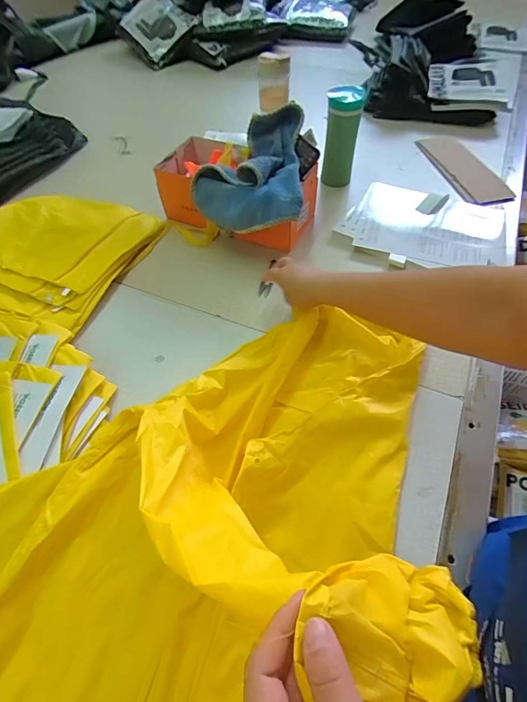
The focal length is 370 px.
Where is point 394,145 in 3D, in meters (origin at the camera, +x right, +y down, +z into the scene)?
(0.374, -0.586, 1.042)

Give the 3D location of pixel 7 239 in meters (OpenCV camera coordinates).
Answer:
(-0.523, -0.228, 0.745)

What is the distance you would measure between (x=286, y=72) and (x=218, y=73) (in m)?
0.605

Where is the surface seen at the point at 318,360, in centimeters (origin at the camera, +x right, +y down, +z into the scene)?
(8.8, 1.6, 58.0)

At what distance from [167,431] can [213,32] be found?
1425 mm

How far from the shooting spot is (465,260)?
28.21 inches

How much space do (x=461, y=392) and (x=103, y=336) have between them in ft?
1.940

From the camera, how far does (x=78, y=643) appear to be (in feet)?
1.260

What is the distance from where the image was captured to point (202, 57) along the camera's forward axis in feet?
4.276

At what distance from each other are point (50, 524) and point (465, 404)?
57.4 cm

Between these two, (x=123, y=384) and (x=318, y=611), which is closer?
(x=318, y=611)

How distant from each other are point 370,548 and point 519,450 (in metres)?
1.099

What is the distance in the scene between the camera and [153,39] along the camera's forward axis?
1.290m

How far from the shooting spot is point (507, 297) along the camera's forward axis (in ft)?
1.101

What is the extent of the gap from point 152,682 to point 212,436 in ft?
0.831

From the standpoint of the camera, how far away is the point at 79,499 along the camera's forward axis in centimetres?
45.2

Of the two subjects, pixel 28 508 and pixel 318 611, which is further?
pixel 28 508

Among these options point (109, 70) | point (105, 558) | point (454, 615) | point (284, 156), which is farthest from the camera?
point (109, 70)

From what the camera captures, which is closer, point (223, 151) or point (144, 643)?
point (144, 643)

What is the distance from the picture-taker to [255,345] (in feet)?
1.880

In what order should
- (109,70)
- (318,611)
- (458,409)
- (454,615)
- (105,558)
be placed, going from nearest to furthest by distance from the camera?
(318,611) → (454,615) → (105,558) → (458,409) → (109,70)

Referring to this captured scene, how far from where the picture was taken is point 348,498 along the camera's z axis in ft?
1.467

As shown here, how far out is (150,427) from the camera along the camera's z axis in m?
0.435
